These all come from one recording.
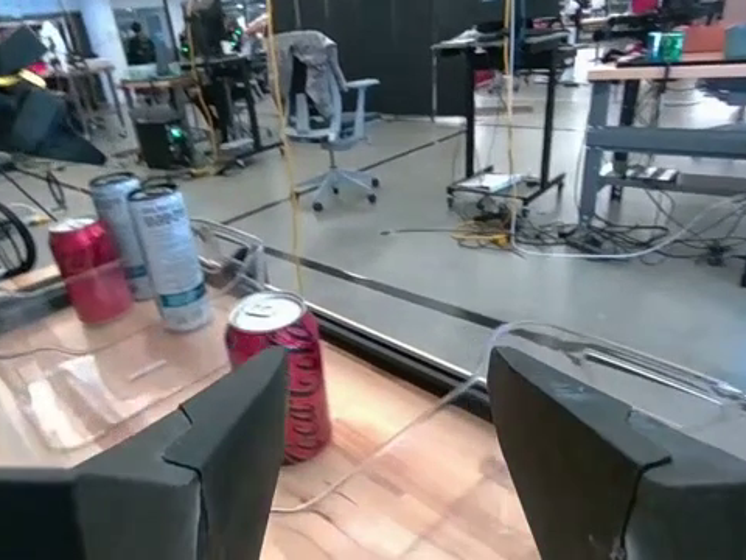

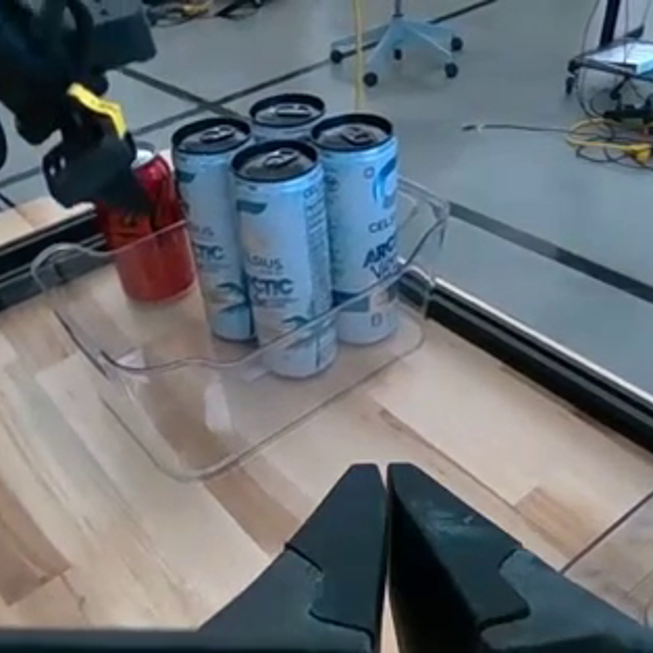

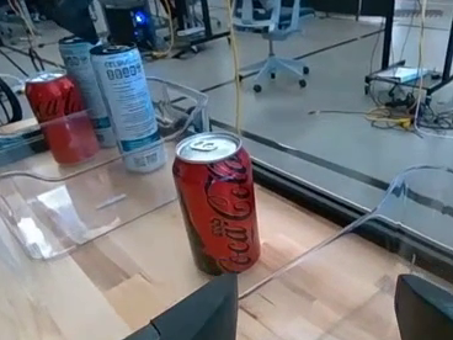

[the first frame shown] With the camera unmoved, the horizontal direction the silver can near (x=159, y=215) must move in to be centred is right.
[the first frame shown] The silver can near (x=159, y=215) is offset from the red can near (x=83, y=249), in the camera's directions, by 4 inches right, 1 inch up and 2 inches back.
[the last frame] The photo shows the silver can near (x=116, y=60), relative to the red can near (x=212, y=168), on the left.
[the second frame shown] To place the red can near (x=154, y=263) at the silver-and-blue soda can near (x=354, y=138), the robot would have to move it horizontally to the right in the image.
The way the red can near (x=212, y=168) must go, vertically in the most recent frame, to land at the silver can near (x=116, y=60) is up.
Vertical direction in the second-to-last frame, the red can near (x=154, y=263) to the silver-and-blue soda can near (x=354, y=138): up.
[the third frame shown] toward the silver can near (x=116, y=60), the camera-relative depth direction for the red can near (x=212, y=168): farther
